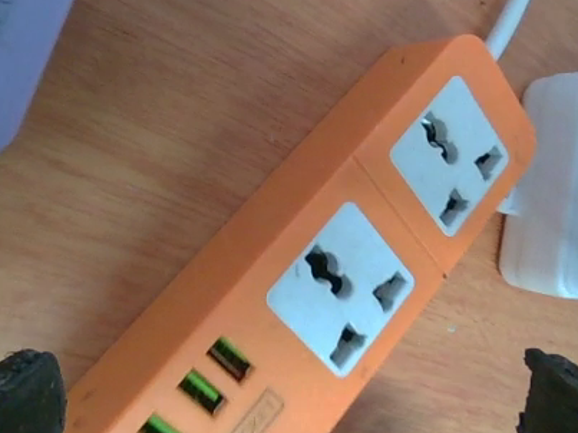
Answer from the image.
what's the gap in depth from the spot at pixel (x=101, y=25) to the spot at pixel (x=380, y=83)
Answer:
With the spot at pixel (x=101, y=25) set to zero depth, the spot at pixel (x=380, y=83) sits at 24 mm.
what's the gap in depth from the spot at pixel (x=10, y=89) to the spot at pixel (x=168, y=250)
Answer:
With the spot at pixel (x=10, y=89) set to zero depth, the spot at pixel (x=168, y=250) sits at 49 mm.
what's the gap in depth from the spot at pixel (x=72, y=141) to the spot at pixel (x=445, y=363)
Answer:
With the spot at pixel (x=72, y=141) set to zero depth, the spot at pixel (x=445, y=363) sits at 67 mm.
How far is the spot at pixel (x=537, y=168) from where the picture was taken?
Answer:
The spot at pixel (x=537, y=168) has a depth from the camera of 197 mm.
